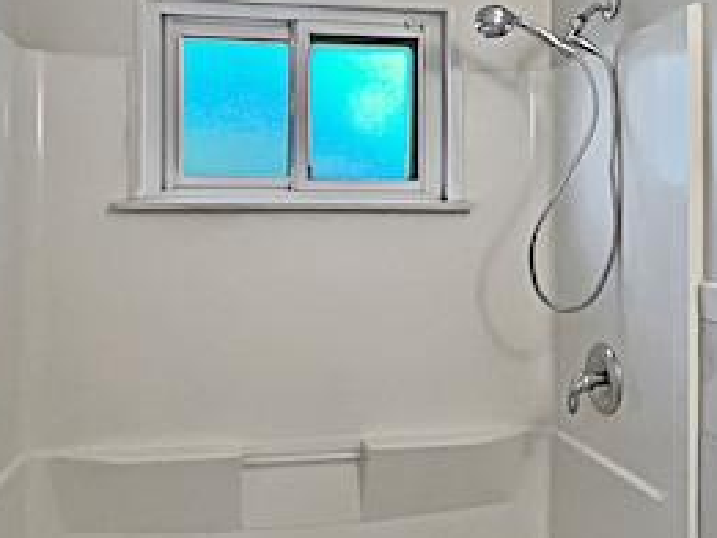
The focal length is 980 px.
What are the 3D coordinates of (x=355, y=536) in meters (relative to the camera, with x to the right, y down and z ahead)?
(0.00, 0.67, 2.50)

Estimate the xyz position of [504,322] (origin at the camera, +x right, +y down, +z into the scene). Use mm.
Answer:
(384, 139, 2542)

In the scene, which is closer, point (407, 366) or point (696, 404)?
point (696, 404)

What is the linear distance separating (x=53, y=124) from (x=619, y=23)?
1.32 m

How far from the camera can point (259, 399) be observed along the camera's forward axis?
2.46m

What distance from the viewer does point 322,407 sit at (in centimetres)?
249

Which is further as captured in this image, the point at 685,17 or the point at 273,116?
the point at 273,116

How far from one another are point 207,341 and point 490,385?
2.38ft

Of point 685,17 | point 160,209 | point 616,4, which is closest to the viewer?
point 685,17

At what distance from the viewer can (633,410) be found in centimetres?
200

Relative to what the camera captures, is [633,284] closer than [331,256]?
Yes

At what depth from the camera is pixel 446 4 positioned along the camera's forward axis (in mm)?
2483

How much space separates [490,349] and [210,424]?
2.38 feet

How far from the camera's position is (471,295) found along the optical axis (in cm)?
253

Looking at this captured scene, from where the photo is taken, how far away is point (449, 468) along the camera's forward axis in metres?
2.50

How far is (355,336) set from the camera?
8.16 ft

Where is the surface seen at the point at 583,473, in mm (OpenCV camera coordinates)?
(533, 481, 2286)

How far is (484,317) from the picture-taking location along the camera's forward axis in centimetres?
253

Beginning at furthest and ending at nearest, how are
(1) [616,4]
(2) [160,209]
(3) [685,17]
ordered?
(2) [160,209] > (1) [616,4] > (3) [685,17]

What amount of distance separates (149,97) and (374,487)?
111 cm

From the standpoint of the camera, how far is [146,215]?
2.42 metres

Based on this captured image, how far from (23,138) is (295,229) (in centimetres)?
65

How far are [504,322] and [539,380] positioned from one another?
181mm
